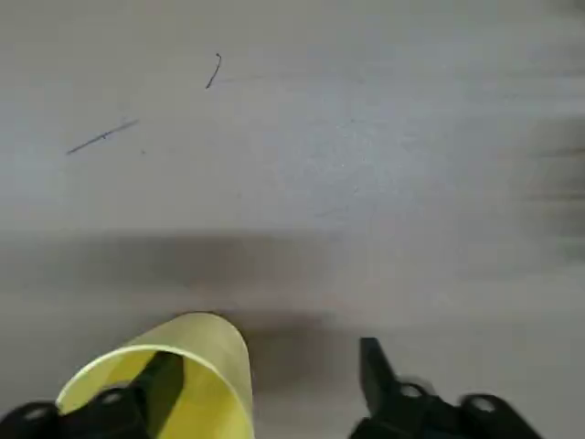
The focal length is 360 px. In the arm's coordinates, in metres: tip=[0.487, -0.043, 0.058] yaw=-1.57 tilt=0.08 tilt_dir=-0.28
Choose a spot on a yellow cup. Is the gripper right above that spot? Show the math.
Yellow cup: pixel (212, 409)
Where the gripper would land: (277, 309)
Offset right in the picture ≈ -0.033 m
Offset up in the picture ≈ -0.042 m
Picture right, in the arm's axes = (cos(yaw), sin(yaw)) = (cos(-1.57), sin(-1.57)) = (0.001, -1.000)
Picture up, in the arm's axes = (-sin(yaw), cos(yaw)) = (1.000, 0.001)
Move = offset right · picture right + offset up · picture up = -0.033 · (0.001, -1.000) + (-0.042) · (1.000, 0.001) = (-0.042, 0.033) m
Goal = tip + move = (0.487, -0.043) + (-0.042, 0.033) = (0.445, -0.010) m
Distance to move = √((-0.042)² + 0.033²) = 0.053 m
Lined up (within 0.02 m)? 0.053 ≥ 0.02, so no
